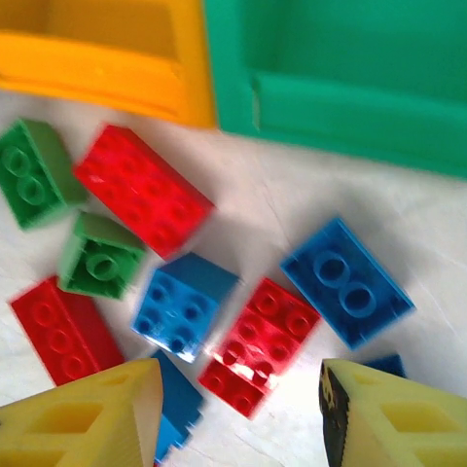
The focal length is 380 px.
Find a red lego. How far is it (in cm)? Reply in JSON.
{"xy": [128, 177], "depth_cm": 17.8}
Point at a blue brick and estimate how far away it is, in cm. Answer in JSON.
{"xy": [334, 271], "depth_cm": 15.9}
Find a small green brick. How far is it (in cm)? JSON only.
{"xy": [29, 162], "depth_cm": 18.9}
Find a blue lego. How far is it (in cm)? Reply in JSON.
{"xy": [190, 287], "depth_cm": 15.7}
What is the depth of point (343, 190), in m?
0.172
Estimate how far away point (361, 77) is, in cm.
16.0
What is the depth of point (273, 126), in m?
0.140
